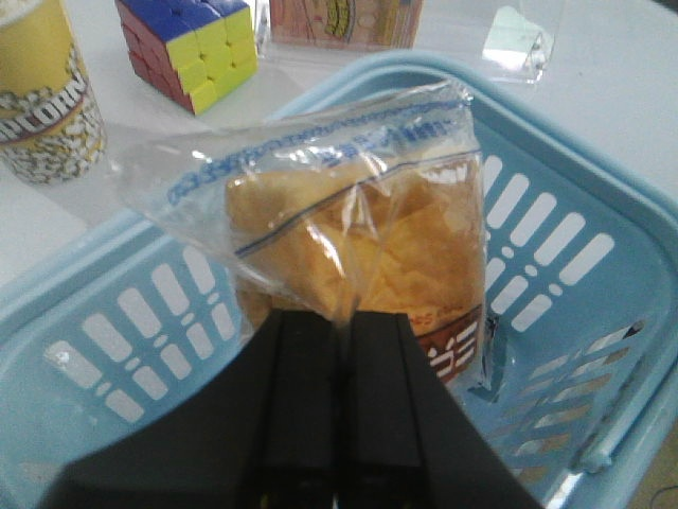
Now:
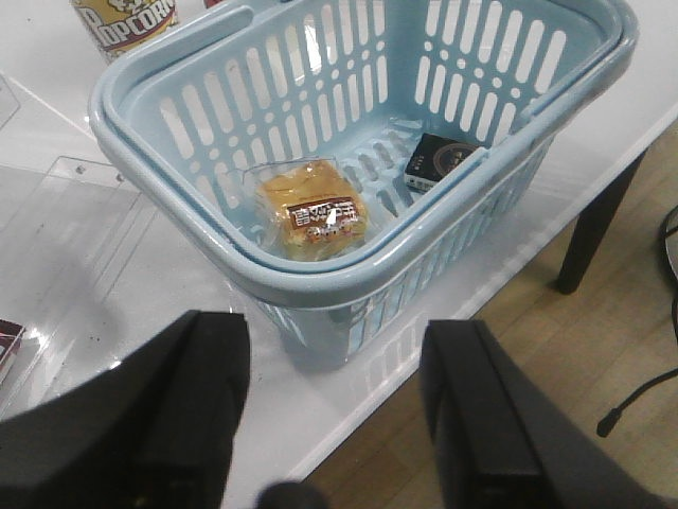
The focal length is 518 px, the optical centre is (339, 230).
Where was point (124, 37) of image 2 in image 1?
[14, 135]
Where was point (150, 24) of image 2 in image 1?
[51, 119]
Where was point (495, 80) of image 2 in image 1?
[505, 247]
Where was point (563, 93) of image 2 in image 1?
[643, 409]
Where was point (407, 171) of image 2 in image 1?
hidden
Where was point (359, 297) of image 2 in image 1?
out of view
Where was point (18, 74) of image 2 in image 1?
out of view
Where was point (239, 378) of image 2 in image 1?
on the gripper
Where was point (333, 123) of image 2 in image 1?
hidden
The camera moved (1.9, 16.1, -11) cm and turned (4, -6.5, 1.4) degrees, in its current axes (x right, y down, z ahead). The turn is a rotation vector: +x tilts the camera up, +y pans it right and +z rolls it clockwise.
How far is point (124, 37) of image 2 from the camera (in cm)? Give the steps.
Same point in image 1: (14, 135)
Lens distortion: small
With the camera's turn undone = (14, 135) rotated by (-4, 6.5, -1.4) degrees = (92, 183)
Disparity in y = 183 - 37 = 146 px
Pixels from centre = 183 - 230 = -47 px
Depth = (focal length * move down - pixels from centre * move ahead) / disparity = (518 * 16.1 - (-47) * (-11)) / 146 = (8339.8 - 517) / 146 = 7822.8 / 146 = 53.6 cm
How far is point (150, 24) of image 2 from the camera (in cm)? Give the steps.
Same point in image 1: (51, 119)
Lens distortion: small
With the camera's turn undone = (51, 119) rotated by (-4, 6.5, -1.4) degrees = (124, 167)
Disparity in y = 167 - 24 = 143 px
Pixels from centre = 167 - 230 = -63 px
Depth = (focal length * move down - pixels from centre * move ahead) / disparity = (518 * 16.1 - (-63) * (-11)) / 143 = (8339.8 - 693) / 143 = 7646.8 / 143 = 53.5 cm
